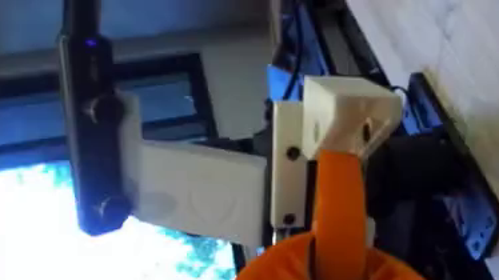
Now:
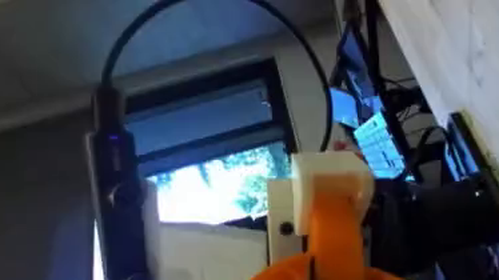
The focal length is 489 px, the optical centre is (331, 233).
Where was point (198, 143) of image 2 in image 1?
hidden
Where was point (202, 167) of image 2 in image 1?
hidden
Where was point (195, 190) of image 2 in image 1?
hidden
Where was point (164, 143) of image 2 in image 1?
hidden
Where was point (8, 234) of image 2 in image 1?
out of view
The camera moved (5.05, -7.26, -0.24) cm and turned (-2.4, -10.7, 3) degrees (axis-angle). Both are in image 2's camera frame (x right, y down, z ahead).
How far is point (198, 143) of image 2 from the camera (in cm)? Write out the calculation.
Match in image 1: hidden, so can't triangulate
Estimated depth: about 163.6 cm
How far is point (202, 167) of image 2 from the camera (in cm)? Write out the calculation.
Match in image 1: hidden, so can't triangulate
Estimated depth: about 166.2 cm
